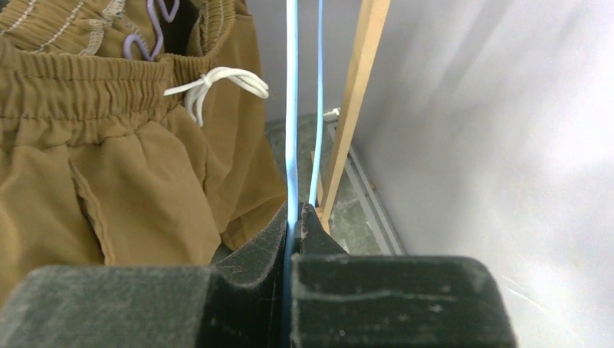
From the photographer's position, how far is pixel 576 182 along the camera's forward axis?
0.903ft

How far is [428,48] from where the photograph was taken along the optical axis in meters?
0.409

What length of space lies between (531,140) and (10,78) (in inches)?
14.57

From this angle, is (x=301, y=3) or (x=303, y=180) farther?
(x=303, y=180)

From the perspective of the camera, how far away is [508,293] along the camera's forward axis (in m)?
0.392

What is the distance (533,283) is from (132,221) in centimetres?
38.8

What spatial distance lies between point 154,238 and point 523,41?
334 millimetres

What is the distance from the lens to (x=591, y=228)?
27.3cm

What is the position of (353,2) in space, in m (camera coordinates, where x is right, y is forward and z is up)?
(0.075, 0.530, 0.277)

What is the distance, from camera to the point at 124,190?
0.177m

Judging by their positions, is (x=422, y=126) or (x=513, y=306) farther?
(x=422, y=126)

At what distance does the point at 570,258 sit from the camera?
300mm

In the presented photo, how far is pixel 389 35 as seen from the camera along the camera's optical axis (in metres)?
0.485

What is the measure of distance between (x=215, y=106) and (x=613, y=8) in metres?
0.358

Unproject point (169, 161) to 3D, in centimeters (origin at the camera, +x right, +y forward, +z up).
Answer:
(-9.0, 21.9, 0.8)

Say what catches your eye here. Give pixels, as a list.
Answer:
- blue hanger [290,101]

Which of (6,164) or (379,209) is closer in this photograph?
(6,164)

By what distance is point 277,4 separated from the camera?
19.37 inches
